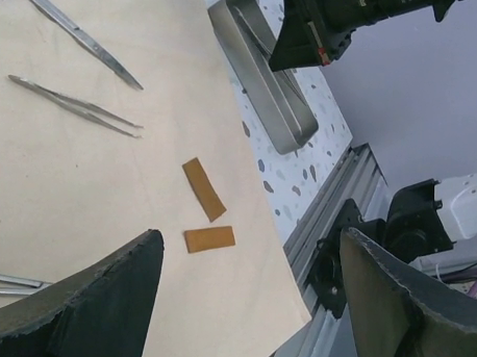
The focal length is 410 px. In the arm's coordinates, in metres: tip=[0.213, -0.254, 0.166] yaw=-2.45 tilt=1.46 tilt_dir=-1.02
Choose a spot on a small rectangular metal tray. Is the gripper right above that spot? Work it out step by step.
Small rectangular metal tray: pixel (278, 115)
Spot straight below the gripper: (44, 298)
Error right in the image ≈ 0.195 m
Error up in the image ≈ 0.248 m
Image right, in the arm's axes = (cos(yaw), sin(yaw)) = (cos(-2.45), sin(-2.45)) = (-0.770, -0.638)
Image up, in the arm's axes = (-sin(yaw), cos(yaw)) = (0.638, -0.770)
Move = error right * image right + error up * image up = 0.195 * (-0.770, -0.638) + 0.248 * (0.638, -0.770) = (0.008, -0.315) m
New position = tip + move = (0.213, -0.254) + (0.008, -0.315) = (0.221, -0.569) m
Length of the move = sqrt(0.008^2 + (-0.315)^2) = 0.315 m
Lined up (within 0.02 m)? 0.315 >= 0.02, so no
